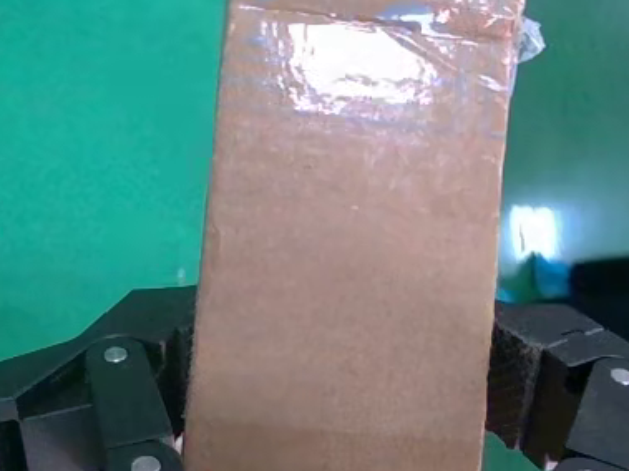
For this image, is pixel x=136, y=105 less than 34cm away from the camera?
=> no
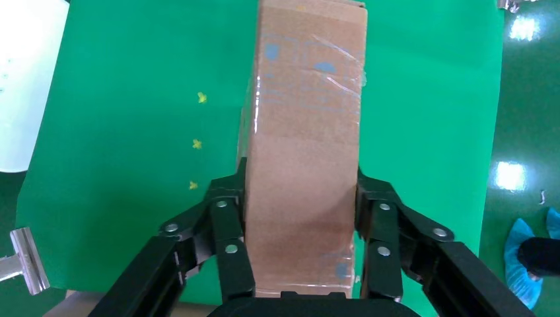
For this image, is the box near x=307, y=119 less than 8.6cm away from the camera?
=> no
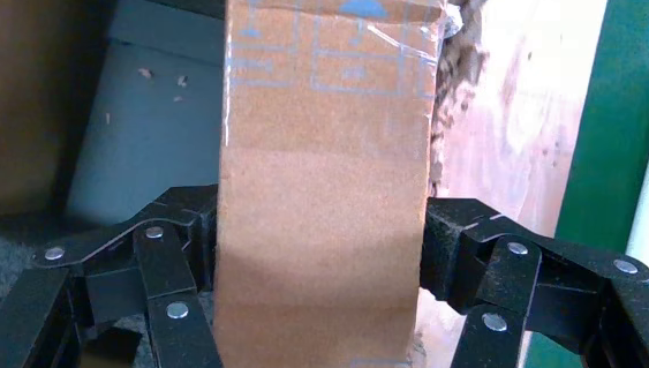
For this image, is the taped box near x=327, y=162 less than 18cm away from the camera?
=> yes
